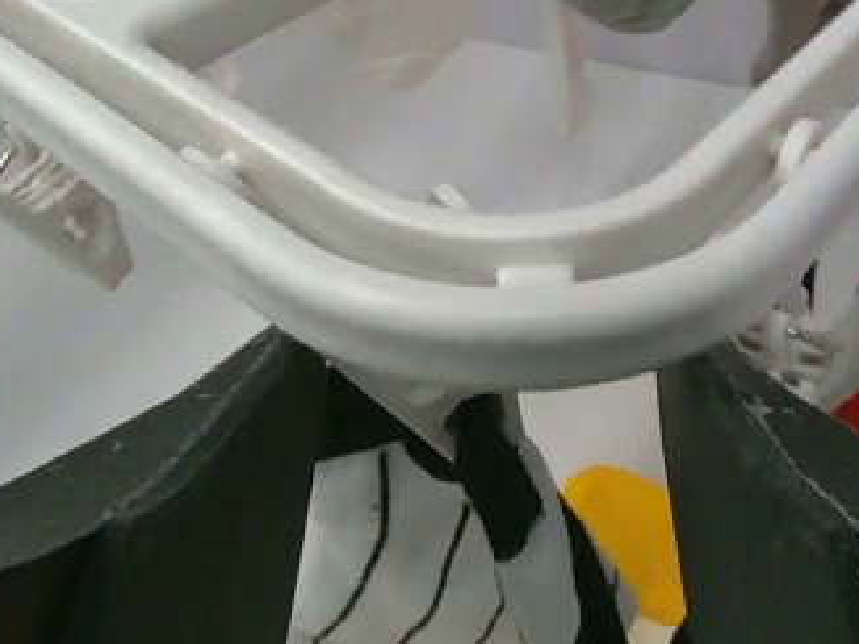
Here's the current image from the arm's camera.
To reach the white clip seen at (32,190), which way would the yellow plastic tray seen at (623,506) need to slide across the image, right or left?
1. left 2. right
1.
From where the camera sits, is the yellow plastic tray seen at (623,506) closer or farther than the white clip seen at (32,190)?
1. farther 2. closer
1.
On screen, relative to the yellow plastic tray seen at (623,506), is the white clip seen at (32,190) up or down?
1. down 2. up
2.
